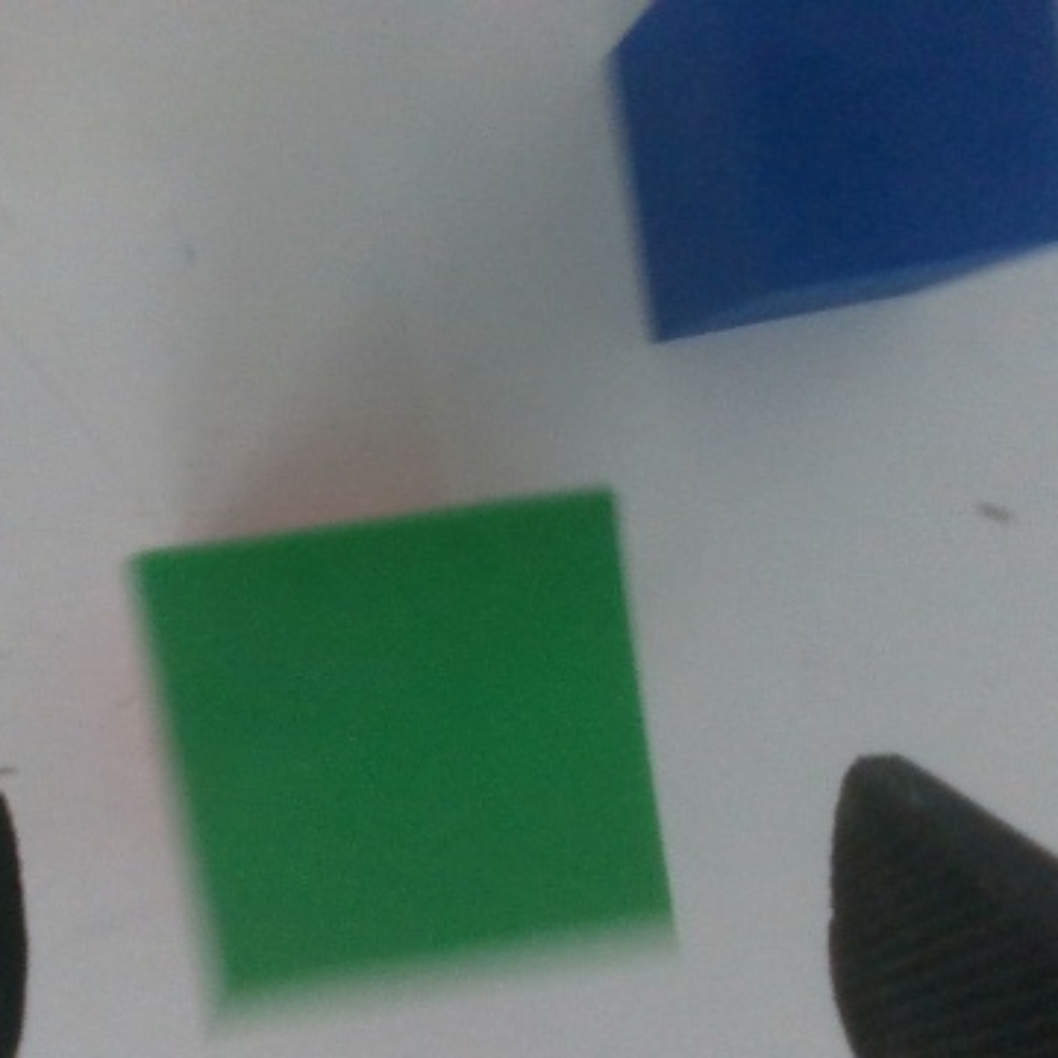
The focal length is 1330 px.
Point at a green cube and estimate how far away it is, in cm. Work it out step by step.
Location: (407, 733)
Edges: (178, 782), (639, 705)
Apparent size = sqrt((639 - 178)^2 + (782 - 705)^2) = 467 px
True size: about 5.2 cm
Distance from the camera = focal length * true size / apparent size = 1330 * 5.2 / 467 = 14.8 cm
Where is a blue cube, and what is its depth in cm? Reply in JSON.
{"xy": [847, 148], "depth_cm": 18.5}
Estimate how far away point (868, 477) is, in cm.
23.9
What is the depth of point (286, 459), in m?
0.229
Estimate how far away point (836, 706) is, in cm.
24.1
